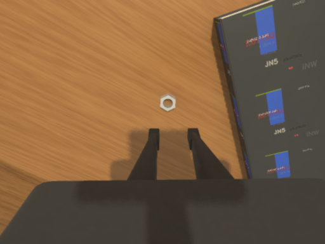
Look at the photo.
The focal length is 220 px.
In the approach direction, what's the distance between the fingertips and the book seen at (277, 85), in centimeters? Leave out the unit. 3.9
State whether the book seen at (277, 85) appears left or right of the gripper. right
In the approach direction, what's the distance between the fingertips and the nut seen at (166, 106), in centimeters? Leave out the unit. 7.2
